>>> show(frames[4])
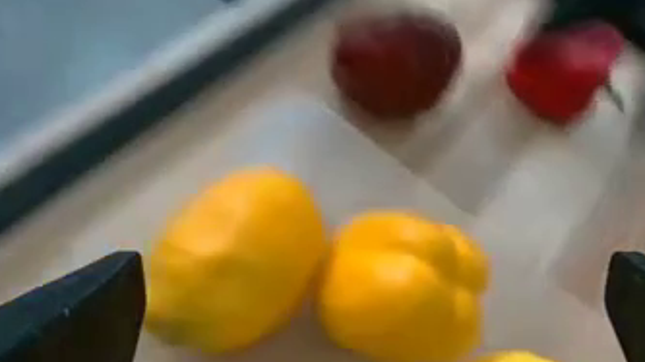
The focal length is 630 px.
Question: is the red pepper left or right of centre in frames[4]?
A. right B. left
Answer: A

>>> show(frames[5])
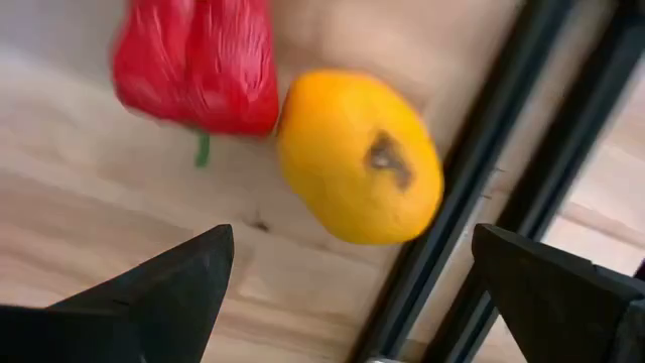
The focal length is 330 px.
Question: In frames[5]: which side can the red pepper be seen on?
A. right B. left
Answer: B

